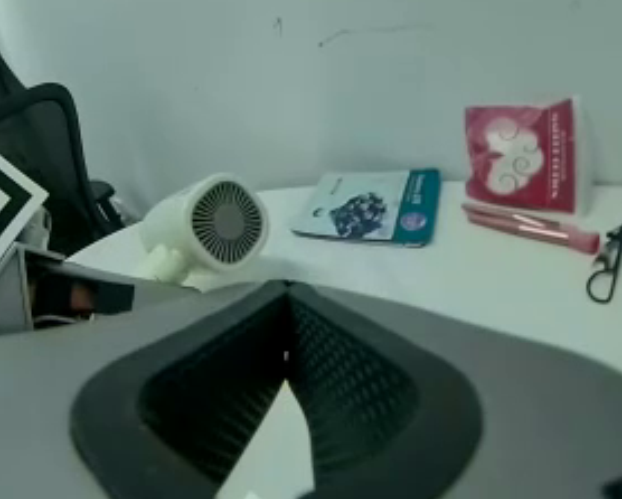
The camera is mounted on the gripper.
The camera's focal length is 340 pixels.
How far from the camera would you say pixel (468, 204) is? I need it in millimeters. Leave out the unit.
317
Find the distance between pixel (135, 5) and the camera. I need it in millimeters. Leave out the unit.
474
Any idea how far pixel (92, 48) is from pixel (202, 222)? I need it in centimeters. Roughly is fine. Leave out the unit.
83
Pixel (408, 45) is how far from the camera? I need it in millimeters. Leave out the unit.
287
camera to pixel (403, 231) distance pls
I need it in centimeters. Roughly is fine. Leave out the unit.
32
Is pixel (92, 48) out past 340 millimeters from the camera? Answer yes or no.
yes
